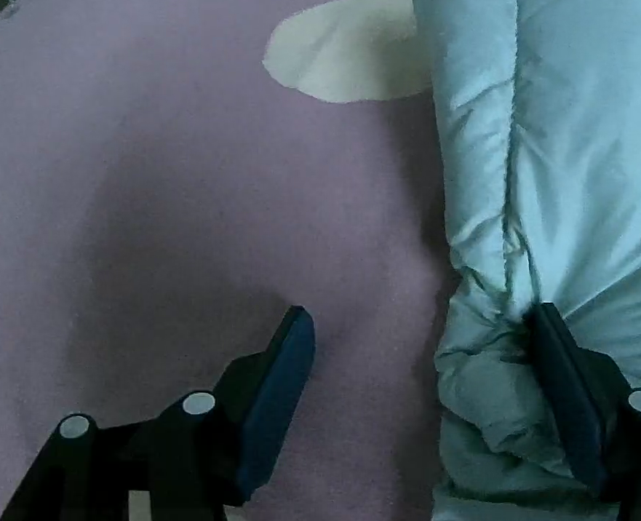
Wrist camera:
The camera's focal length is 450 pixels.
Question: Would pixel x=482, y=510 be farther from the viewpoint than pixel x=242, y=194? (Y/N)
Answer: N

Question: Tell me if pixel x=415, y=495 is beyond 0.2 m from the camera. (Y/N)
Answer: N

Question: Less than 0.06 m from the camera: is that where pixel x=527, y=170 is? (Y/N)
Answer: N

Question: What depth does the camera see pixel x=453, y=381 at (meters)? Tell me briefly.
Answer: Maybe 0.103 m.

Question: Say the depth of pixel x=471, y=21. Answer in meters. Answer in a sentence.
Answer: The depth is 0.109 m.

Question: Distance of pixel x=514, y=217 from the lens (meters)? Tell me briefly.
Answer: Roughly 0.101 m.

